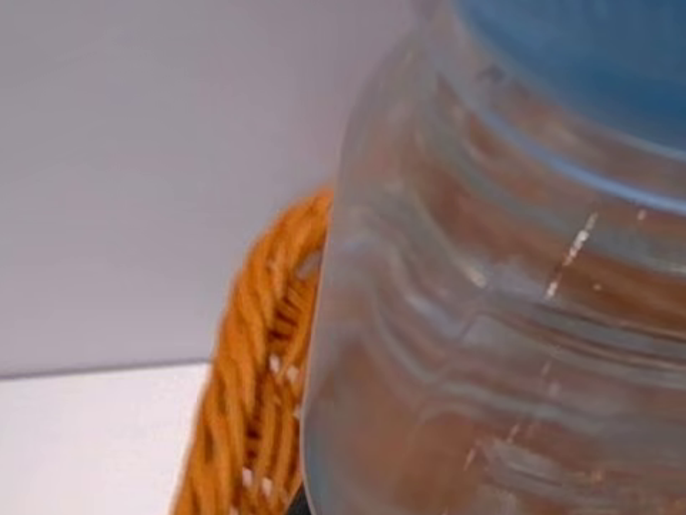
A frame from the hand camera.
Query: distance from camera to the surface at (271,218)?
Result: around 0.261 metres
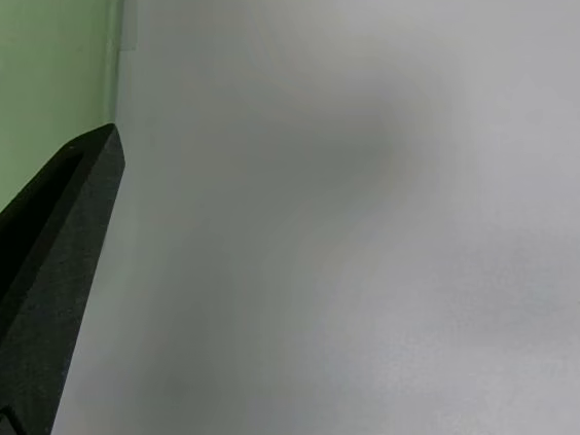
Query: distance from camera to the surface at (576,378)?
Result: around 0.258 metres
